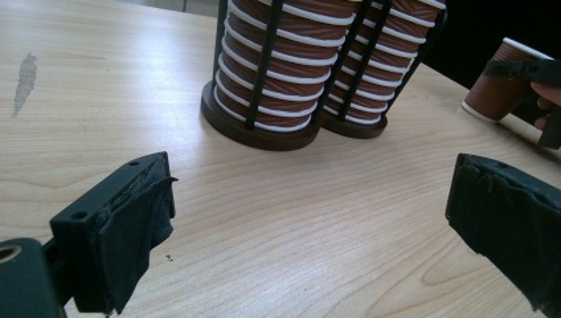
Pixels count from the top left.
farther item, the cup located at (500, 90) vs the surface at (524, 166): The cup located at (500, 90).
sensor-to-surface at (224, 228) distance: 15.7 cm.
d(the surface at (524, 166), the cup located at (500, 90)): 14.4 cm.
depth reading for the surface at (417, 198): 23.2 cm.
